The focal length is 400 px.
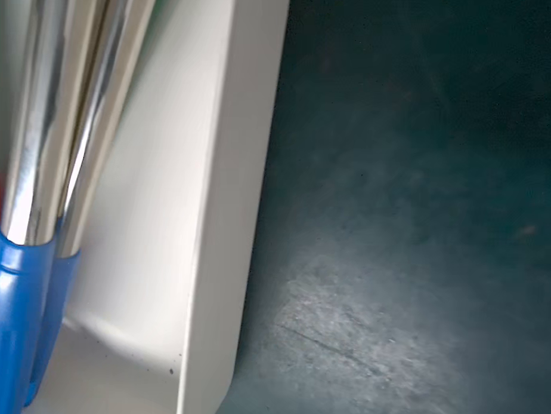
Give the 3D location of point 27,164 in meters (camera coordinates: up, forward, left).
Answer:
(0.017, 0.148, 0.102)

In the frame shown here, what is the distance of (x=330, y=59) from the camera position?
0.183 metres

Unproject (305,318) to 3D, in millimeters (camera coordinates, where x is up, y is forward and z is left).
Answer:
(-52, 206, -13)

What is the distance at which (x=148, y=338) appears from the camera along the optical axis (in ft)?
0.772

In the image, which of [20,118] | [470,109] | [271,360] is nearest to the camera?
[20,118]

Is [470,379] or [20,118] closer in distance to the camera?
[20,118]

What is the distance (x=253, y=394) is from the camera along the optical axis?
0.222 metres

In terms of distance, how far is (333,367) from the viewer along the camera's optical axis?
20.6 centimetres

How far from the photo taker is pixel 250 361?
219 mm

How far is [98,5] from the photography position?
14.2 cm

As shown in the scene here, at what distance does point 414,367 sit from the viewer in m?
0.196

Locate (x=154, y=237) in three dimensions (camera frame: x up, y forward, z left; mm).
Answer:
(-16, 220, 69)

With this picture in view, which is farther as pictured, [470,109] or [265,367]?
[265,367]

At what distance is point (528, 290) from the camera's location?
17.9 centimetres

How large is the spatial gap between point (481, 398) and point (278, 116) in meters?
0.140

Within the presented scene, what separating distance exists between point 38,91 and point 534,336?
210 mm

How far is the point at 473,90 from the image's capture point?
173 mm

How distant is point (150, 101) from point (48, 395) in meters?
0.183

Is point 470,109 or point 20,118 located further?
point 470,109

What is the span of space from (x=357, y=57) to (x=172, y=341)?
0.168 metres

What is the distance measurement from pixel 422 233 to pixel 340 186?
37 mm

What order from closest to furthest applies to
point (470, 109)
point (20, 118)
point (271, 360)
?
point (20, 118)
point (470, 109)
point (271, 360)

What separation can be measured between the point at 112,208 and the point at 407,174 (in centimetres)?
15.3
